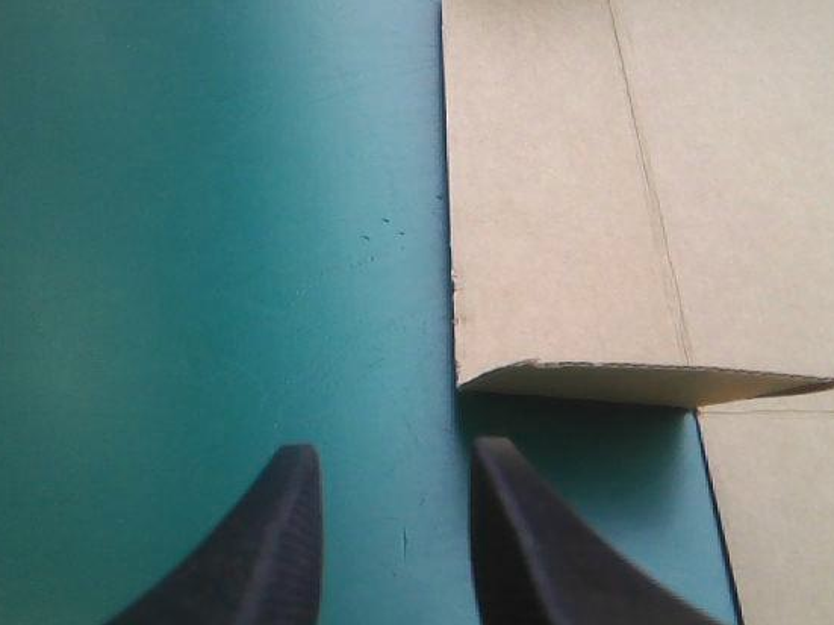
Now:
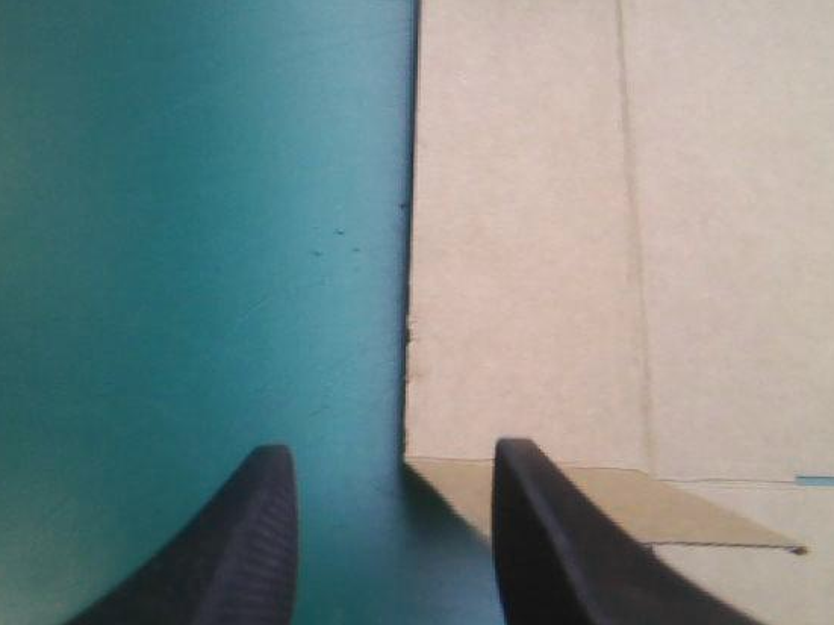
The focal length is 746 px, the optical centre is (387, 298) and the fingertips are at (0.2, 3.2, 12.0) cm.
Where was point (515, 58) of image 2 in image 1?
[529, 75]
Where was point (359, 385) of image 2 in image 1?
[411, 340]
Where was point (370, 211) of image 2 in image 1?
[411, 202]
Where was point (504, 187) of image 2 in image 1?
[529, 171]
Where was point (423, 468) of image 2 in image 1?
[476, 385]
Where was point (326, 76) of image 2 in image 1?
[366, 104]
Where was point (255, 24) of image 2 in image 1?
[303, 71]
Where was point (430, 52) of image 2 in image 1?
[454, 71]
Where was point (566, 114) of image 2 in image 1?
[579, 116]
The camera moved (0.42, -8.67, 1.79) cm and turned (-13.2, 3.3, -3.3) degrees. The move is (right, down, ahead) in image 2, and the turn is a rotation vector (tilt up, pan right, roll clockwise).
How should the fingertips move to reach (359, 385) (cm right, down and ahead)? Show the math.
Match in image 1: (411, 340)
Lens distortion: small
Without the rotation = (411, 340) rotated by (13.2, -3.3, 3.3) degrees = (370, 167)
Parallax in y = 167 - 385 = -218 px
Pixels from centre = 167 - 298 = -131 px
Depth = (focal length · move down - pixels from centre · move ahead) / parallax = (746 · (-8.67) - (-131) · 1.79) / (-218) = (-6467.82 - (-234.49)) / (-218) = -6233.33 / (-218) = 28.6 cm
Right of the camera = (x - centre x) · depth / focal length = (359 - 387) · 28.6 / 746 = -1.1 cm
Down from the camera = (y - centre y) · depth / focal length = (385 - 298) · 28.6 / 746 = 3.3 cm
Offset = (right, down, depth) - fingertips = (-1.1, 3.3, 28.6) - (0.2, 3.2, 12.0) = (-1.3, 0.1, 16.6) cm
Would the fingertips close on that exact spot? no
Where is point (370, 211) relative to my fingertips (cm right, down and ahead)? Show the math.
Match in image 1: (411, 202)
Lens distortion: small
Without the rotation = (411, 202) rotated by (13.2, -3.3, 3.3) degrees = (379, 19)
Parallax in y = 19 - 211 = -192 px
Pixels from centre = 19 - 298 = -279 px
Depth = (focal length · move down - pixels from centre · move ahead) / parallax = (746 · (-8.67) - (-279) · 1.79) / (-192) = (-6467.82 - (-499.41)) / (-192) = -5968.41 / (-192) = 31.1 cm
Right of the camera = (x - centre x) · depth / focal length = (370 - 387) · 31.1 / 746 = -0.7 cm
Down from the camera = (y - centre y) · depth / focal length = (211 - 298) · 31.1 / 746 = -3.6 cm
Offset = (right, down, depth) - fingertips = (-0.7, -3.6, 31.1) - (0.2, 3.2, 12.0) = (-0.9, -6.8, 19.1) cm
Would the fingertips close on that exact spot? no
